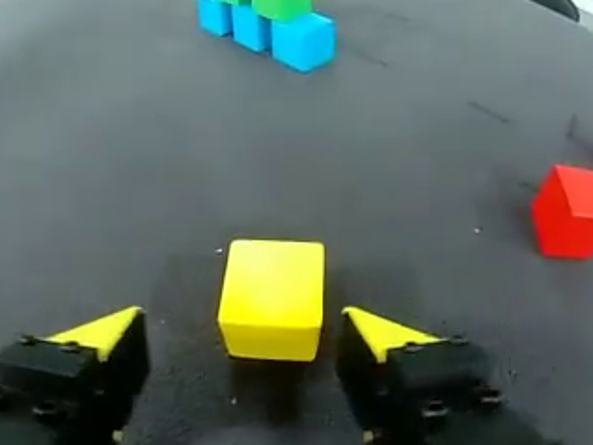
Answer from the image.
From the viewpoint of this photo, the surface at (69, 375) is 61 mm away.
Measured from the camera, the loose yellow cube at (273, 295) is 110 mm away.
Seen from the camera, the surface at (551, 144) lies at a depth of 199 mm.
